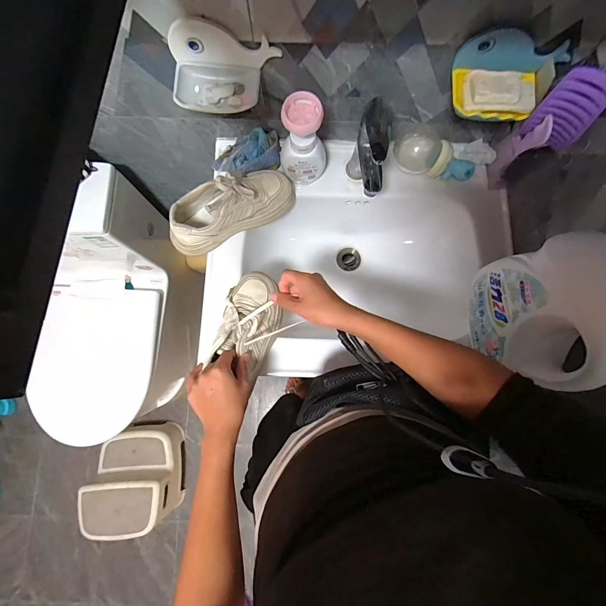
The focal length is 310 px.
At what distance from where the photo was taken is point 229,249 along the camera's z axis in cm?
60.3

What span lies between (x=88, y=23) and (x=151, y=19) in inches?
10.06

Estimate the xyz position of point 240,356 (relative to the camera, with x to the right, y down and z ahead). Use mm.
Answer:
(-97, 82, 474)

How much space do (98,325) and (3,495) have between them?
2.812ft

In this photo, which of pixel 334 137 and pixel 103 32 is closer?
pixel 103 32

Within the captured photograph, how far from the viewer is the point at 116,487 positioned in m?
1.004

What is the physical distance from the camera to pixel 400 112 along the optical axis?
0.555m

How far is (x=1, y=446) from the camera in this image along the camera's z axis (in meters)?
1.165

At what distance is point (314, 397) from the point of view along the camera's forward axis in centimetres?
43.3

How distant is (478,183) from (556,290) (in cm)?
32.5

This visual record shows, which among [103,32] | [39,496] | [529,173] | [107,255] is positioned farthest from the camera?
[39,496]

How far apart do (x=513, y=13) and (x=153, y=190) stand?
781 millimetres

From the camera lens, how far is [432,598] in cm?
17.3

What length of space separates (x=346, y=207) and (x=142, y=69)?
44.1cm

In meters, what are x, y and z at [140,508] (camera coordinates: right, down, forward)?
(-0.518, 0.656, 0.981)

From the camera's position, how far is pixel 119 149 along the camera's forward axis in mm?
671

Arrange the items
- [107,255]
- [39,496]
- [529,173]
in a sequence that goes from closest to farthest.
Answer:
1. [529,173]
2. [107,255]
3. [39,496]

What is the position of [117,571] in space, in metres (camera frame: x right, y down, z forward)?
(-0.673, 0.976, 1.119)

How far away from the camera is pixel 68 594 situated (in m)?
1.090

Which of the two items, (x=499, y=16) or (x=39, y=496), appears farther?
(x=39, y=496)

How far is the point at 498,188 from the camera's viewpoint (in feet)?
1.963

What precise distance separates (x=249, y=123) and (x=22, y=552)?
1.637m

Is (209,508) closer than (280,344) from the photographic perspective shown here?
Yes
